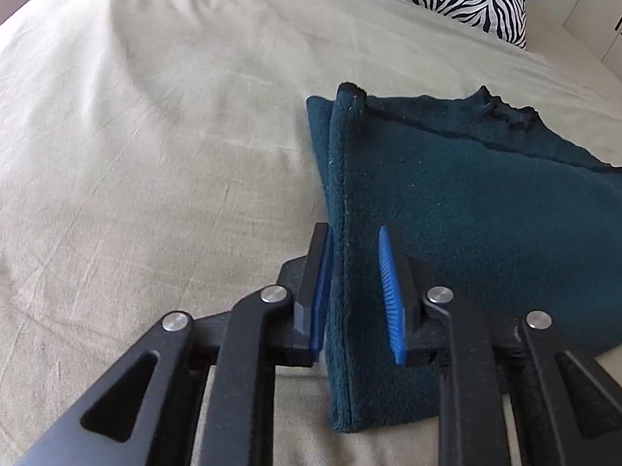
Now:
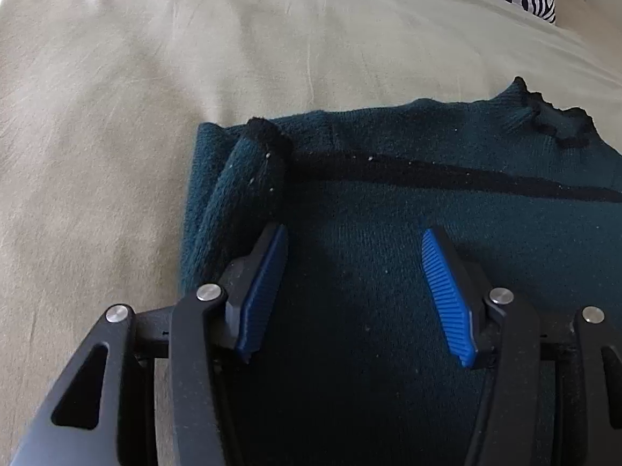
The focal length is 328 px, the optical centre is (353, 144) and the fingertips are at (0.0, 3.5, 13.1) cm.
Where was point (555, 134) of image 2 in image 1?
[507, 120]
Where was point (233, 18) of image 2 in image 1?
[304, 43]
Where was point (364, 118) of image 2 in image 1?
[393, 102]
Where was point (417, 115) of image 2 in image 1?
[421, 102]
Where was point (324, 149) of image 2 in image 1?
[371, 115]
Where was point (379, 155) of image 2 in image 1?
[403, 120]
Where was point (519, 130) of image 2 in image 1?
[483, 116]
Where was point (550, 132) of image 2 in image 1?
[504, 119]
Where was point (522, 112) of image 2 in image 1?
[484, 106]
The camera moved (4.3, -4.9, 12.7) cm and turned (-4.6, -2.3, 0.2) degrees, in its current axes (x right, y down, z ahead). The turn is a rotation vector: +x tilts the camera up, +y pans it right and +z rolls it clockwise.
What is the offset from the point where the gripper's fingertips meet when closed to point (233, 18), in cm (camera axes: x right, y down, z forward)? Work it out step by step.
In image 1: (304, 43)
Lens distortion: too large to triangulate
Depth ≈ 20.9 cm
Right of the camera ≈ -8.5 cm
Down from the camera ≈ -9.0 cm
From the fingertips = (right, down, depth) - fingertips = (-8.5, -9.0, 20.9) - (0.0, 3.5, 13.1) = (-8.5, -12.5, 7.8) cm
Between the fingers? no
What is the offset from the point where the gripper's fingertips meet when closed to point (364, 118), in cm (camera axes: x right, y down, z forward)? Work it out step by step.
In image 1: (393, 102)
Lens distortion: small
Corrected for the turn = (393, 102) rotated by (4.6, 2.3, -0.2) degrees = (407, 74)
Shift in y = 74 - 118 = -44 px
Pixels from centre = 74 - 144 = -70 px
Depth = (focal length * move down - pixels from centre * move ahead) / shift = (328 * (-4.9) - (-70) * 12.7) / (-44) = (-1607.2 - (-889)) / (-44) = -718.2 / (-44) = 16.3 cm
Right of the camera = (x - centre x) * depth / focal length = (364 - 353) * 16.3 / 328 = 0.5 cm
Down from the camera = (y - centre y) * depth / focal length = (118 - 144) * 16.3 / 328 = -1.3 cm
From the fingertips = (right, down, depth) - fingertips = (0.5, -1.3, 16.3) - (0.0, 3.5, 13.1) = (0.5, -4.8, 3.2) cm
Between the fingers? no
